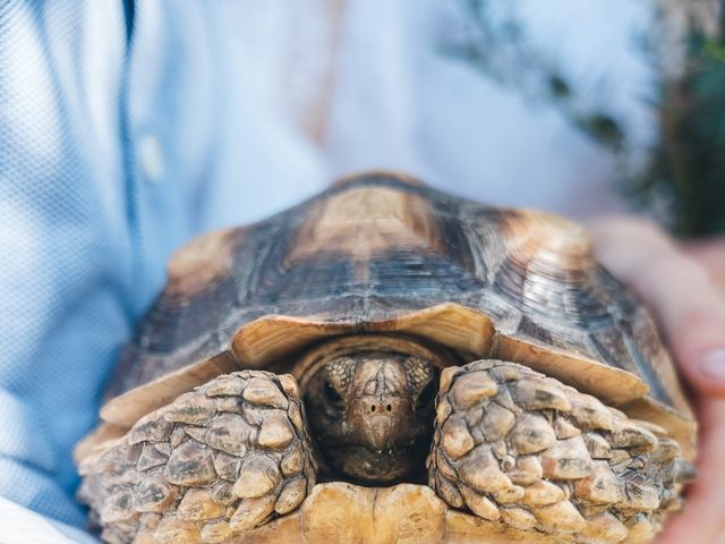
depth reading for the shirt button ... 243 millimetres.
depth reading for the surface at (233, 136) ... 305 millimetres.
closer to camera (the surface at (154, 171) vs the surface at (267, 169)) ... The surface at (154, 171).
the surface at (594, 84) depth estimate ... 296 millimetres.
